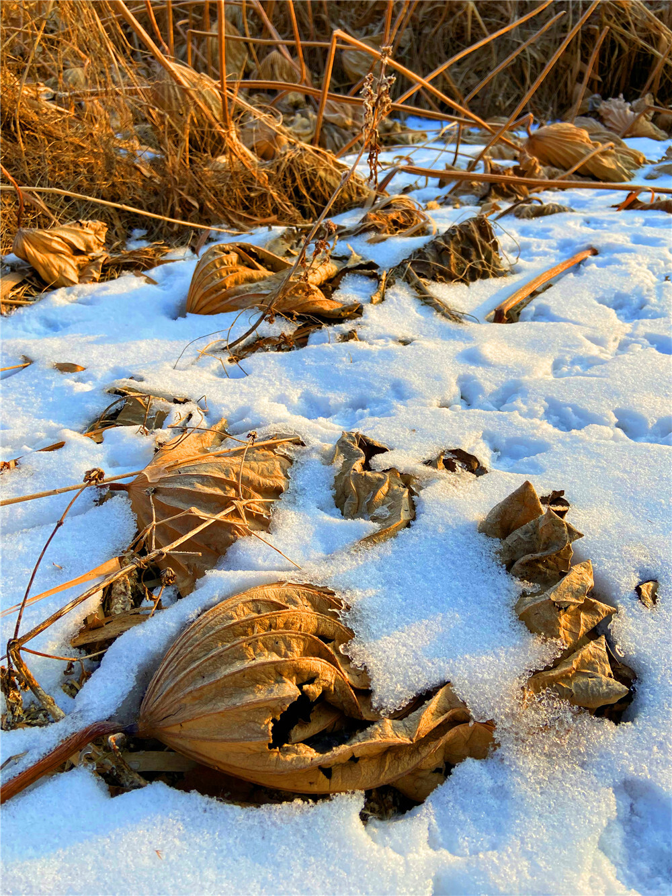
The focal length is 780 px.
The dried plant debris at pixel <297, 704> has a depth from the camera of 69.8 centimeters.
